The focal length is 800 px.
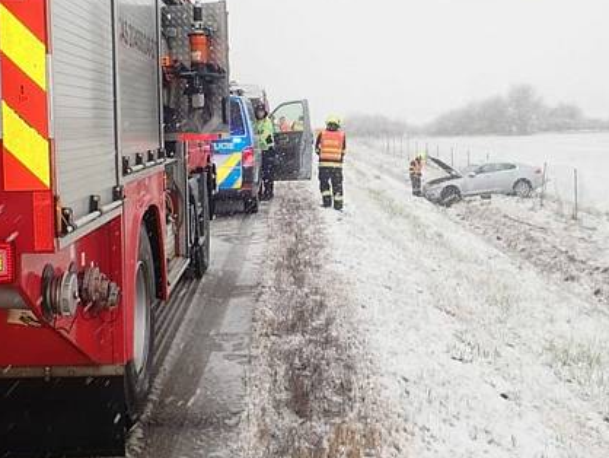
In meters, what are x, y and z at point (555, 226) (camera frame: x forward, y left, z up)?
(17.27, -5.48, 0.05)

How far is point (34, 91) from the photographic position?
312 cm

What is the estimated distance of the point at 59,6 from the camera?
335 cm

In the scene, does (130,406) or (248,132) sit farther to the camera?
(248,132)

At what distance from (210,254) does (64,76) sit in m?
8.53

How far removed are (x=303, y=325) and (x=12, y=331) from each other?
364 centimetres

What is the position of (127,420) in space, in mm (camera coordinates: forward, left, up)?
(4652, 1000, -1081)

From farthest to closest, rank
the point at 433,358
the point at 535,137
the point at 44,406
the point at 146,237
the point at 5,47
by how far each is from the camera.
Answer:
the point at 535,137 > the point at 433,358 > the point at 146,237 > the point at 44,406 > the point at 5,47

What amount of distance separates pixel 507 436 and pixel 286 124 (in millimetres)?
16302

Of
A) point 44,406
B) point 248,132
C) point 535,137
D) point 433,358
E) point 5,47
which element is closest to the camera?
point 5,47

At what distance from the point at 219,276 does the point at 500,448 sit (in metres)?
5.68

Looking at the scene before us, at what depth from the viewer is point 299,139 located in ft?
66.6

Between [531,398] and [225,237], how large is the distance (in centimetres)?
817

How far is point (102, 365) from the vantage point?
14.4 ft

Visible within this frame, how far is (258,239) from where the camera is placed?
13247 mm

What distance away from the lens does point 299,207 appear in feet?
57.4

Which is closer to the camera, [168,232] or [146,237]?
[146,237]

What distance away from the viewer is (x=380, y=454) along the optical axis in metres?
4.58

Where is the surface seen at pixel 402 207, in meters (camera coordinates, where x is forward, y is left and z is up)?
(18.43, -2.28, 0.50)

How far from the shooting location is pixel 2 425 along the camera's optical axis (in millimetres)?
4430

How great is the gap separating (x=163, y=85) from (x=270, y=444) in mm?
3188

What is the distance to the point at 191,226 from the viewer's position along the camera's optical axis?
8491mm

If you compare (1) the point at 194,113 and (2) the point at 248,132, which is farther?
(2) the point at 248,132
